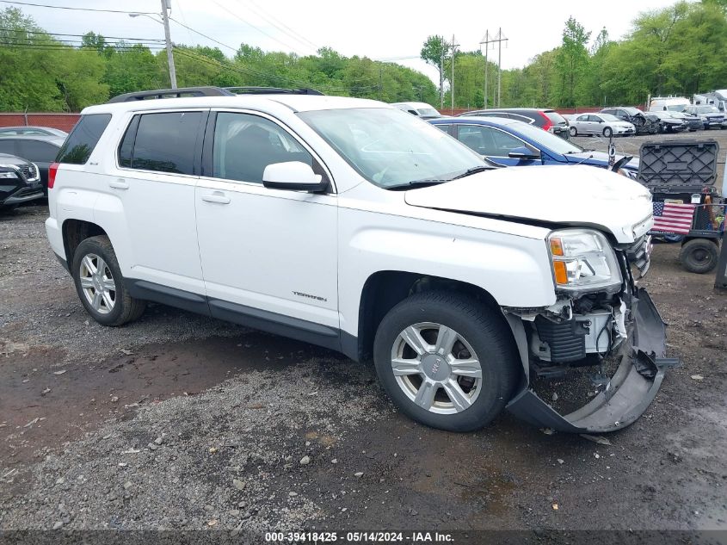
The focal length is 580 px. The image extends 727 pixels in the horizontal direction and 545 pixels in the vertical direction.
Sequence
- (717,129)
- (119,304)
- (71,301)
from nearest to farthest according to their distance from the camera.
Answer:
(119,304) → (71,301) → (717,129)

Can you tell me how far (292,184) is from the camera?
345 cm

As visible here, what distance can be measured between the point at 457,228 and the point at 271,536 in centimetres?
177

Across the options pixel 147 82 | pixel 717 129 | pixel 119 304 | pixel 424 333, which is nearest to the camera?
pixel 424 333

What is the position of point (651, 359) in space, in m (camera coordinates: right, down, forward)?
(1.79, 0.54, 3.60)

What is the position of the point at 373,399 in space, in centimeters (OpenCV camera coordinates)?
(7, 85, 390)

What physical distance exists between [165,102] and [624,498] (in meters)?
4.15

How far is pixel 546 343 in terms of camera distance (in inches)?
120

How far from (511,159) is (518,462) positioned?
626 centimetres

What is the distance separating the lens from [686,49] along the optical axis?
59375 mm

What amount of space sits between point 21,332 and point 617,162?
264 inches

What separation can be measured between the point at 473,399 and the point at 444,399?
0.28m

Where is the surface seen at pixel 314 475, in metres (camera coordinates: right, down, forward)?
(-0.26, 1.09, 3.11)

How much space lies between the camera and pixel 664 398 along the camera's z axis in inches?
149

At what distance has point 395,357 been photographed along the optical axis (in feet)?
11.4

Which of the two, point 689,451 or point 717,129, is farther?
point 717,129

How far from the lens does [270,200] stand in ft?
12.4

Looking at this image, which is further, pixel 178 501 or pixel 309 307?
pixel 309 307

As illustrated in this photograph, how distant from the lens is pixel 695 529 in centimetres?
263

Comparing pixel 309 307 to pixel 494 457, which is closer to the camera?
pixel 494 457

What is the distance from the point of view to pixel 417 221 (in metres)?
3.21

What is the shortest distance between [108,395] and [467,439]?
2.52m

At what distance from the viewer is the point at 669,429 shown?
341 cm
